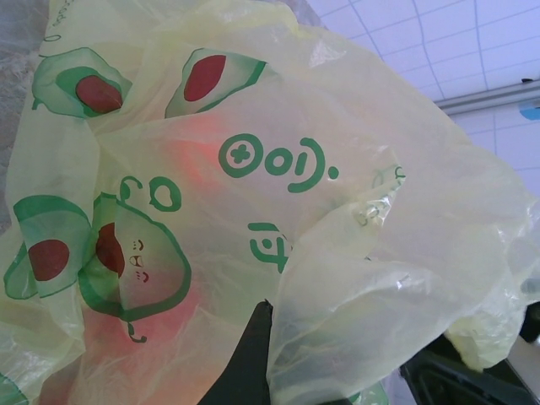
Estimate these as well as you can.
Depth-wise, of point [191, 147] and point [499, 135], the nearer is point [191, 147].
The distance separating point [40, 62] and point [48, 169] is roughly 64 millimeters.
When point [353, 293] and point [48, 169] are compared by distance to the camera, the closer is point [353, 293].
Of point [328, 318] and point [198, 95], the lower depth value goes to point [328, 318].
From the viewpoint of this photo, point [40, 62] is 178 millimeters away.
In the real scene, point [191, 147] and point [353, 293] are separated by 102 millimeters, point to point.
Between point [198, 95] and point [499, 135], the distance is 745 millimeters.
